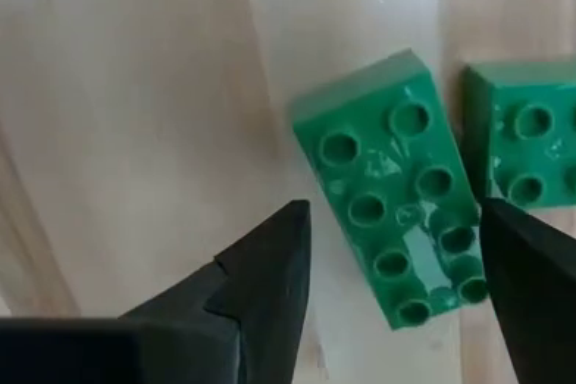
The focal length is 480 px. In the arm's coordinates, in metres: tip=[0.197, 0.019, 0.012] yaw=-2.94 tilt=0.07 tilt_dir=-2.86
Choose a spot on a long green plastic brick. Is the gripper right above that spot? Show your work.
Long green plastic brick: pixel (394, 227)
Where the gripper would land: (395, 217)
Gap right in the image ~ -0.001 m
Gap up in the image ~ -0.003 m
Image right, in the arm's axes = (cos(yaw), sin(yaw)) = (cos(-2.94), sin(-2.94)) = (-0.980, -0.200)
Image up, in the arm's axes = (-sin(yaw), cos(yaw)) = (0.200, -0.980)
Move = gap right * image right + gap up * image up = -0.001 * (-0.980, -0.200) + (-0.003) * (0.200, -0.980) = (0.000, 0.003) m
New position = tip + move = (0.197, 0.019) + (0.000, 0.003) = (0.197, 0.022) m
Length of the move = sqrt(0.000**2 + 0.003**2) = 0.003 m
Lined up (within 0.02 m)? 0.003 < 0.02, so yes
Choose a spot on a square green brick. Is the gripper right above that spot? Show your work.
Square green brick: pixel (550, 149)
Where the gripper would land: (395, 217)
Gap right in the image ~ 0.035 m
Gap up in the image ~ 0.015 m
Image right, in the arm's axes = (cos(yaw), sin(yaw)) = (cos(-2.94), sin(-2.94)) = (-0.980, -0.200)
Image up, in the arm's axes = (-sin(yaw), cos(yaw)) = (0.200, -0.980)
Move = gap right * image right + gap up * image up = 0.035 * (-0.980, -0.200) + 0.015 * (0.200, -0.980) = (-0.031, -0.022) m
New position = tip + move = (0.197, 0.019) + (-0.031, -0.022) = (0.166, -0.003) m
Length of the move = sqrt((-0.031)**2 + (-0.022)**2) = 0.038 m
Lined up (within 0.02 m)? 0.038 >= 0.02, so no
